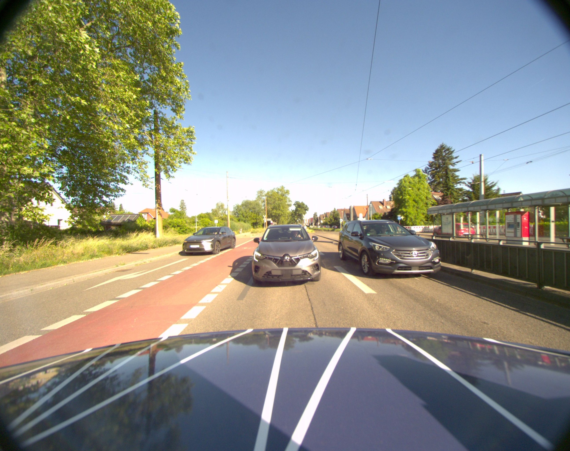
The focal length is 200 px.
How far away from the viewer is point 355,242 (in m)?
6.81

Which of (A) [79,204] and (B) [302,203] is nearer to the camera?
(A) [79,204]

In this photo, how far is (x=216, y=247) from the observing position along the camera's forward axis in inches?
445

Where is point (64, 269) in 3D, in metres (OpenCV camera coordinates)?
(-8.74, 1.64, 7.88)

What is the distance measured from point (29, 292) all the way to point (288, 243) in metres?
7.21

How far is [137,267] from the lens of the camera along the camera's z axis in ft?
29.1

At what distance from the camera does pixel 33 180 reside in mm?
8572

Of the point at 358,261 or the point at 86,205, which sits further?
the point at 86,205

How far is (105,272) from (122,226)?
30493mm

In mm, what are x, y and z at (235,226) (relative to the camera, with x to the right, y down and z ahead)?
(-9625, -138, 37908)

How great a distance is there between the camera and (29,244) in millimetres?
9469

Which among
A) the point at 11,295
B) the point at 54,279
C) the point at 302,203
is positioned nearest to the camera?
the point at 11,295

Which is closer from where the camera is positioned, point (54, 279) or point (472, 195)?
point (54, 279)

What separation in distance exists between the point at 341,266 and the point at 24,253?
13689 mm

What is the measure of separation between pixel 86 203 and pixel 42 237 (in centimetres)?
352

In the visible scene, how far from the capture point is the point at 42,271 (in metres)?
7.39

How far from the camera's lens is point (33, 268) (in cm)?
723

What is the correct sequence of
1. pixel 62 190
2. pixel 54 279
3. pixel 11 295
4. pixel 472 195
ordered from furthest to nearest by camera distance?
pixel 472 195
pixel 62 190
pixel 54 279
pixel 11 295

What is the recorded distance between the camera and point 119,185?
484 inches

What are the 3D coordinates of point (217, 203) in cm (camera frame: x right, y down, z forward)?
(-2632, -935, 7645)

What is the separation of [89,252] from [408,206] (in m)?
44.8

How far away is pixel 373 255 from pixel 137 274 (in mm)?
8300

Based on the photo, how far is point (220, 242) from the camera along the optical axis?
38.8 ft
